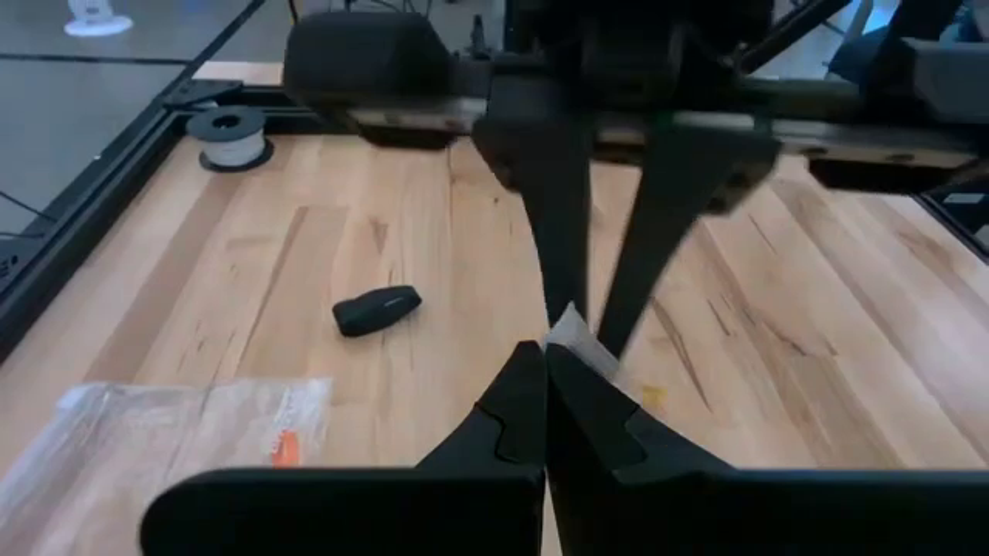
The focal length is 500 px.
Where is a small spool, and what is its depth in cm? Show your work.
Location: (227, 128)
Endpoints: (204, 147), (263, 129)
Apparent size = sqrt((263 - 204)**2 + (147 - 129)**2) = 62 px
True size ~ 5.3 cm
Distance from the camera = focal length * true size / apparent size = 500 * 5.3 / 62 = 42.7 cm
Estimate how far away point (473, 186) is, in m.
0.463
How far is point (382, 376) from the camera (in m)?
0.311
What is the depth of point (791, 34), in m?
0.481
